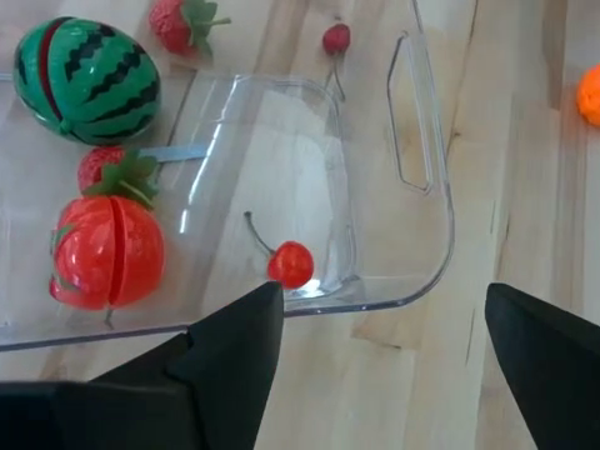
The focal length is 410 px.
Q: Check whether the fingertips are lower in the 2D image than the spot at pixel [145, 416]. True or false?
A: false
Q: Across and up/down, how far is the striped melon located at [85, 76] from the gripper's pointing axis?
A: left by 5 inches, up by 2 inches
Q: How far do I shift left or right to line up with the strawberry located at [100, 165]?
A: left by 5 inches
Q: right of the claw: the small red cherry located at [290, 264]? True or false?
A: false
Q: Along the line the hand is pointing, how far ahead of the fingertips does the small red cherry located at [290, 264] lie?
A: about 4 inches
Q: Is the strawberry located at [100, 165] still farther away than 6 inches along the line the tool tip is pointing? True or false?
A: false
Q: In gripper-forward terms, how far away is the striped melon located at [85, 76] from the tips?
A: about 4 inches
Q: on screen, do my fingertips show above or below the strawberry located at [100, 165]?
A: below
